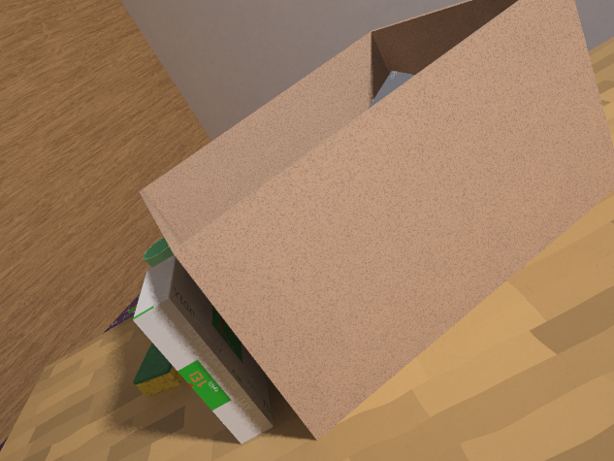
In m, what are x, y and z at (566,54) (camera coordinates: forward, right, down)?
(0.430, 0.229, -0.155)

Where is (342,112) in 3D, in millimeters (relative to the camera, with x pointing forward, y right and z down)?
(675, 51, -171)

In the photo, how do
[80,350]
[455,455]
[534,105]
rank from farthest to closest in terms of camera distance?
[80,350]
[534,105]
[455,455]

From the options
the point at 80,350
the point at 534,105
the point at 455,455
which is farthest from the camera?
the point at 80,350

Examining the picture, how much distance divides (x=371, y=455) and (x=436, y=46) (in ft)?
1.528

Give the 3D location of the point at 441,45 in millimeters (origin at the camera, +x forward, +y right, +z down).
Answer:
(571, 161, -222)

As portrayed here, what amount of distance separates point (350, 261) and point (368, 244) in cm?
2.1

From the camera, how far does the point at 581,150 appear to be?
0.465 meters

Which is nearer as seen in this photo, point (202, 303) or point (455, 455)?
point (455, 455)

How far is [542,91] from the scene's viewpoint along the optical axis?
42.8cm

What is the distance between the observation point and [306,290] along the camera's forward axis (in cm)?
37.4

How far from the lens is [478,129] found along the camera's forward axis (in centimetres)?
40.8

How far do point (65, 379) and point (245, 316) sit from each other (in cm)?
57.9

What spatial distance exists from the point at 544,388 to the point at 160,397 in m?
0.440

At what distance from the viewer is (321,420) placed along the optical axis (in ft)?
1.346

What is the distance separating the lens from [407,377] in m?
0.424

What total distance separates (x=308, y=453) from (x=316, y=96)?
1.498 feet

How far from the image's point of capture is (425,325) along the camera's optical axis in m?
0.434

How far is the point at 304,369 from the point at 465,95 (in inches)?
10.40

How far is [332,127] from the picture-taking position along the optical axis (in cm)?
67.4

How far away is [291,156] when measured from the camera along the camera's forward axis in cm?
65.7

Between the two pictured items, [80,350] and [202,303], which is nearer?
[202,303]

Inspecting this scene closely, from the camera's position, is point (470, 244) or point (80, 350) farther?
point (80, 350)
